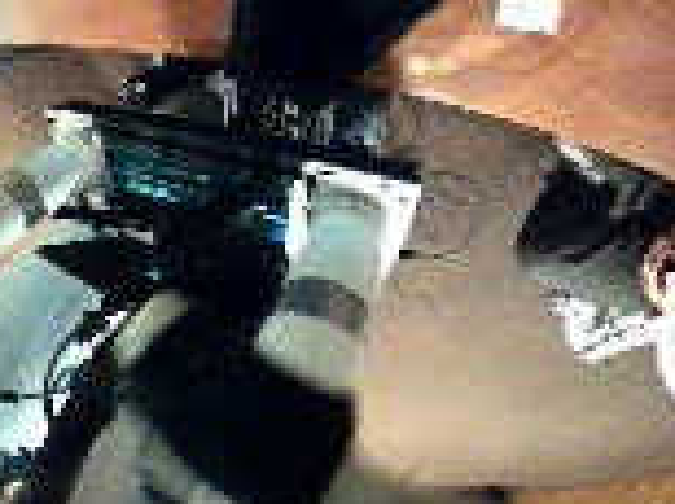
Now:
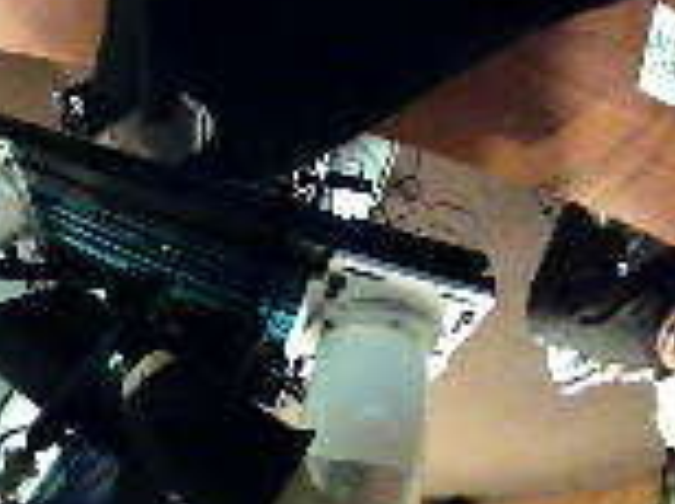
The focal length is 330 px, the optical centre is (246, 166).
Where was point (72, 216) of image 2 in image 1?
[133, 165]
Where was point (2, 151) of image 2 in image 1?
[81, 123]
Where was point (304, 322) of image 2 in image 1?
[293, 215]
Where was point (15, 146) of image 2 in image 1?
[94, 117]
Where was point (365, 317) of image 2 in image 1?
[332, 205]
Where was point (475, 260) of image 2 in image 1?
[408, 164]
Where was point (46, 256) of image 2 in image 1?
[110, 204]
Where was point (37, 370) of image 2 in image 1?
[105, 278]
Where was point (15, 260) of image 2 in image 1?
[86, 208]
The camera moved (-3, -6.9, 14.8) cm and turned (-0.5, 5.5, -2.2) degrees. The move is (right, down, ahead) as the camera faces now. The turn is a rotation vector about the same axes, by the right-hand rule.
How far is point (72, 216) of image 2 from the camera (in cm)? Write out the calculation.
Same point in image 1: (133, 165)
Lens distortion: too large to triangulate
Estimated depth ≈ 34.0 cm
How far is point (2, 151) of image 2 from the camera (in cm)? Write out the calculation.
Same point in image 1: (81, 123)
Lens distortion: too large to triangulate
Estimated depth ≈ 32.4 cm
